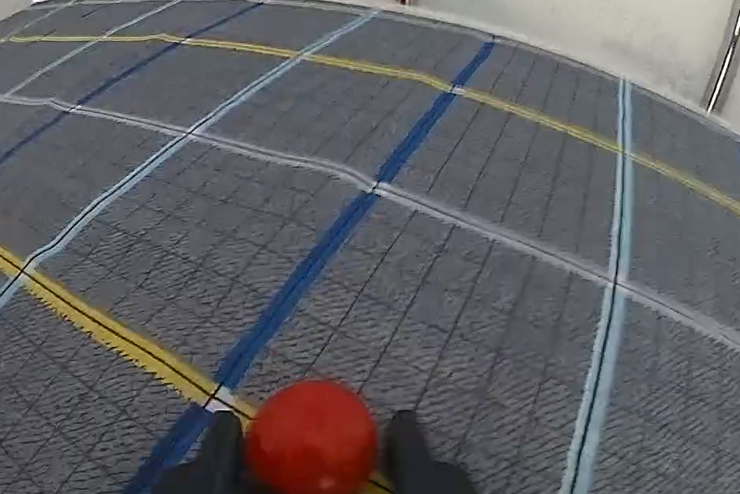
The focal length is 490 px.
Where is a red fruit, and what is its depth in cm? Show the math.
Location: (313, 435)
Edge pixels: (261, 407), (368, 476)
Apparent size = √((368 − 261)² + (476 − 407)²) = 127 px
Real size ≈ 3.0 cm
Distance from the camera = focal length × real size / apparent size = 490 × 3.0 / 127 = 11.6 cm
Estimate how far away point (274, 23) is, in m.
0.336
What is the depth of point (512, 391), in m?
0.135
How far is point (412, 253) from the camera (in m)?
0.172
